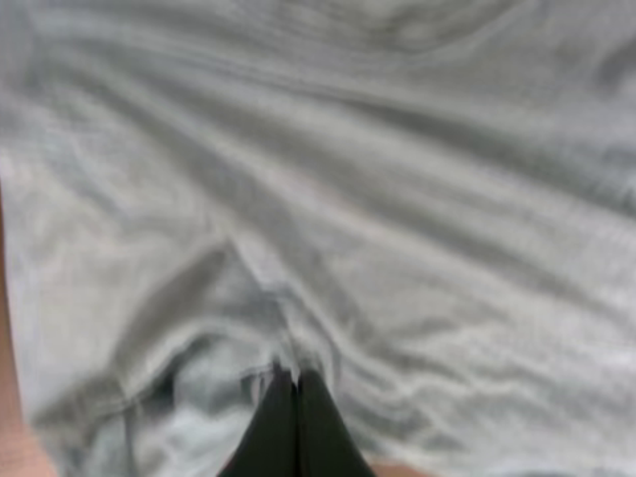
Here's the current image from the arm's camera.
Query: How long would a straight line from point column 388, row 80 to point column 229, row 21 be? [inches] Tell me briefly.
Result: Best guess: 2.8 inches.
Query: i need the depth for point column 284, row 316
[inches] Tell me briefly.
Result: Close to 8.5 inches.
Query: does point column 400, row 263 sit further than 4 inches away from the lens
Write 1 for yes and 0 for no.
Result: 1
Query: Using depth, how far is point column 284, row 316 from point column 512, row 343? [inches] Tell me briefly.
Result: It's about 5.1 inches.
Query: Is point column 553, row 319 more remote from the camera than point column 229, row 21? Write 1 for yes and 0 for no.
Result: 1
Query: How far off is point column 512, row 343 from whoever took this picture? [inches] Tell me briefly.
Result: I'd say 9.6 inches.
